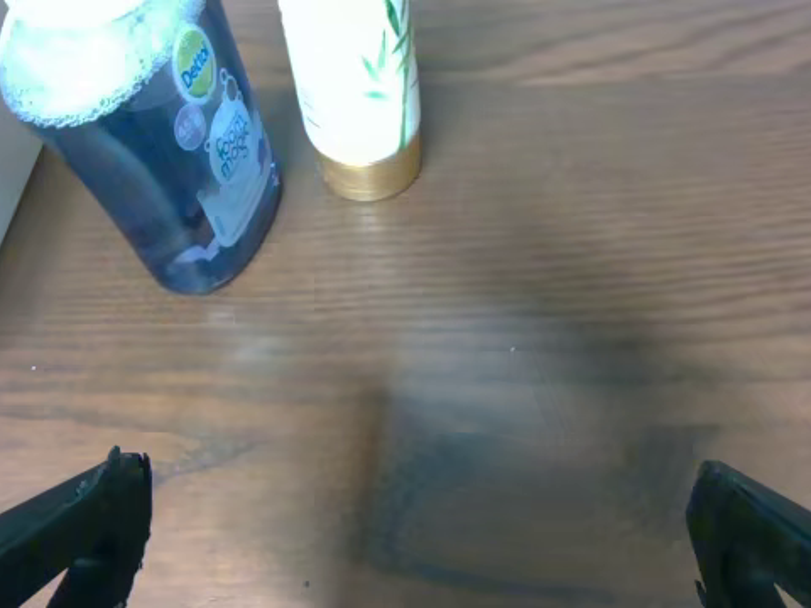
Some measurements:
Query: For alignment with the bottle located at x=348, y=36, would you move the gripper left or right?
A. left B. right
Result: A.
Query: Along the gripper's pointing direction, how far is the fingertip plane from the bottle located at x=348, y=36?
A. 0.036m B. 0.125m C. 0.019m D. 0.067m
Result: B.
